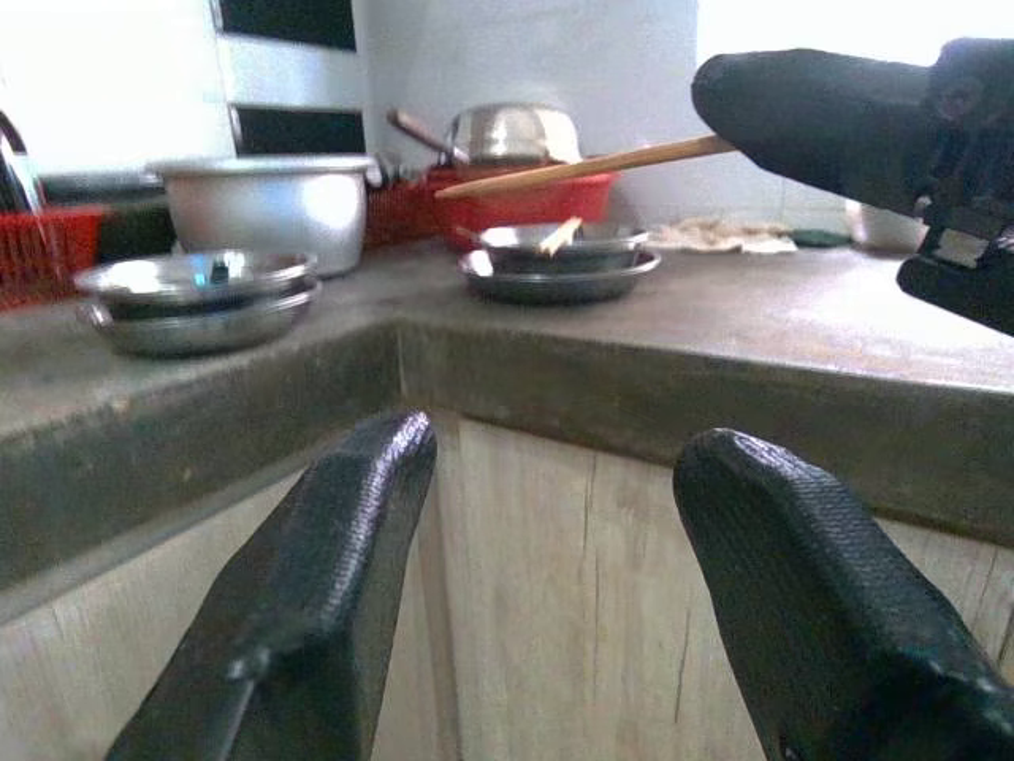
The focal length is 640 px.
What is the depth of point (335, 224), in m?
0.69
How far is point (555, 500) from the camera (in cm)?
51.6
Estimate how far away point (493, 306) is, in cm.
54.0
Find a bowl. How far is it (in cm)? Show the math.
Location: (287, 205)
Opposite edges: (171, 216), (365, 216)
Size in the image = 365 − 171 = 194 px
Actual size ≈ 19.9 cm
Distance = focal length × actual size ÷ size in the image = 640 × 19.9 ÷ 194 = 65.6 cm
